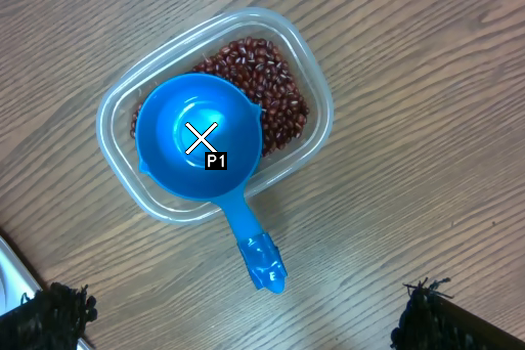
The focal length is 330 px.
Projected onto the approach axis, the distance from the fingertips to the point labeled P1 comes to 0.188 meters.
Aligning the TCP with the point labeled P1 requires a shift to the left.
